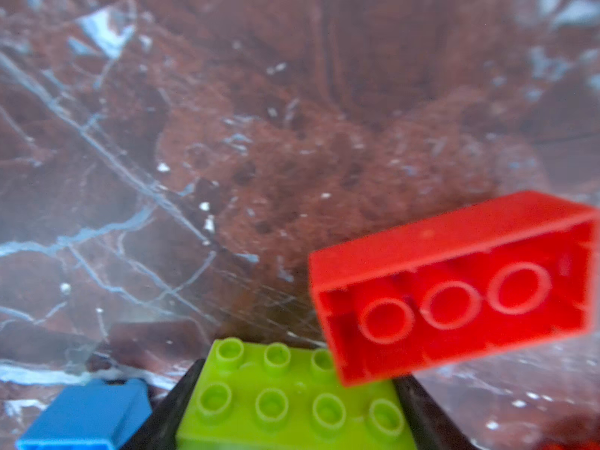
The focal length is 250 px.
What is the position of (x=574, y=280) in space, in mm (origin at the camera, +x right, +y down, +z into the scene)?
(67, 13, 64)

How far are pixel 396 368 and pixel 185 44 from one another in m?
0.097

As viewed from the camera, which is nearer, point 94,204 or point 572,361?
point 94,204

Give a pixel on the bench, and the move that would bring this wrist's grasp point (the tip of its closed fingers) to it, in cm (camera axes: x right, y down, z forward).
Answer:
(216,156), offset (-2.1, -7.0, -2.1)

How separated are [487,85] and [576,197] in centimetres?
4.4

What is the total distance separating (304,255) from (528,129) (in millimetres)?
71

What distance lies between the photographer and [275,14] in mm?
62

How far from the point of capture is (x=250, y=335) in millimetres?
94

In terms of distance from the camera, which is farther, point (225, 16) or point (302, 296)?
point (302, 296)

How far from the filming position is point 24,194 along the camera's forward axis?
0.077m

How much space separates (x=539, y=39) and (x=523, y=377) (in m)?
0.110

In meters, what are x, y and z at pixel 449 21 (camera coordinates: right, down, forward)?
(0.037, -0.047, 0.063)

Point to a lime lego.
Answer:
(274, 409)

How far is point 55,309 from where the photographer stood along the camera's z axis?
9.1 cm

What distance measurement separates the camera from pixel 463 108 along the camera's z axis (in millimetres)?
70

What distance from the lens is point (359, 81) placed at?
6.7 centimetres

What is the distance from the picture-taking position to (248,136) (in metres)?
0.072

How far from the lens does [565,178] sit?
76 millimetres

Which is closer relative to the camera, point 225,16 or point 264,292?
point 225,16
